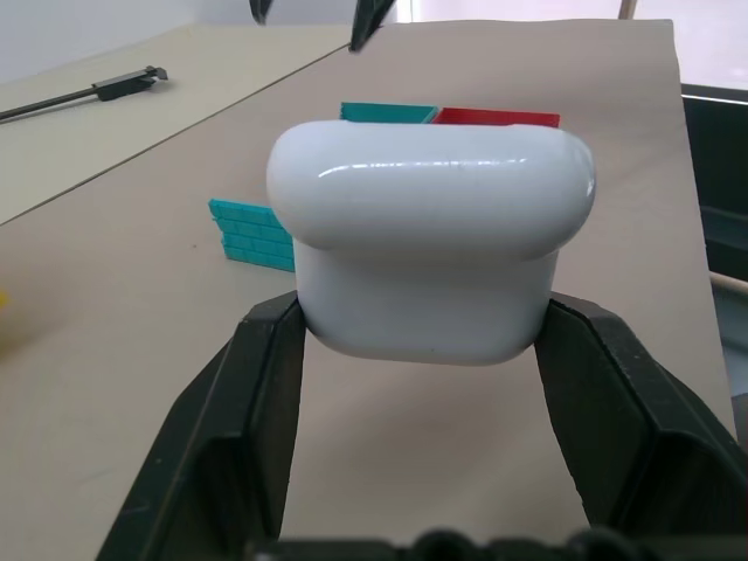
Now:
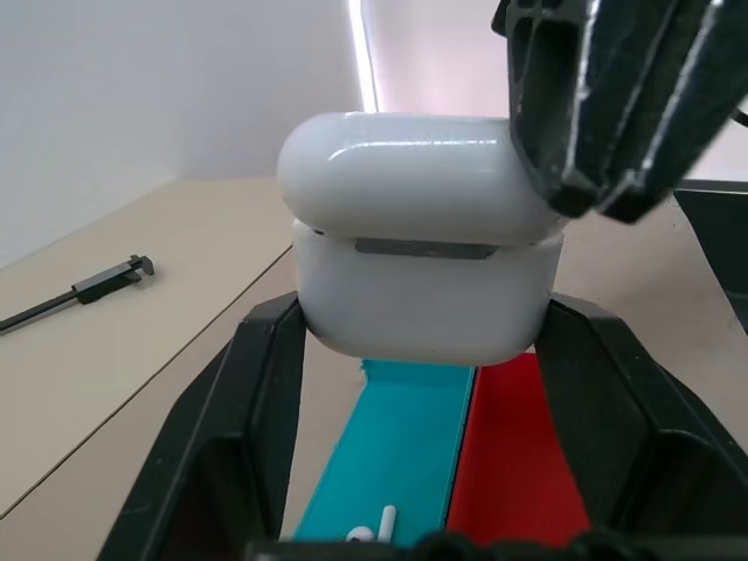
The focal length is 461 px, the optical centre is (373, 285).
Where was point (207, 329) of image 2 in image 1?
[211, 117]
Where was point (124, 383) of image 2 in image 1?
[136, 145]
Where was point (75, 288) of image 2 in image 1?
[95, 85]
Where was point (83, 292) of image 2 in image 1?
[102, 88]
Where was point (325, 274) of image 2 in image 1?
moved
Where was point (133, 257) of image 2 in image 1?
[149, 67]
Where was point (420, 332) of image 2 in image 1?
moved
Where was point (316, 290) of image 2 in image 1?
moved
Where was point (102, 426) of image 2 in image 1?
[116, 168]
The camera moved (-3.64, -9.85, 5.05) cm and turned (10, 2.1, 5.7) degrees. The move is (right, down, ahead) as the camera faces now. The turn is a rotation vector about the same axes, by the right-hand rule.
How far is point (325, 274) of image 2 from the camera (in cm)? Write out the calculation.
Same point in image 1: it moved, so can't triangulate
Estimated depth: about 8.6 cm
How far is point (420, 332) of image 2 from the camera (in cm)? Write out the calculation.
Same point in image 1: it moved, so can't triangulate
Estimated depth: about 8.9 cm
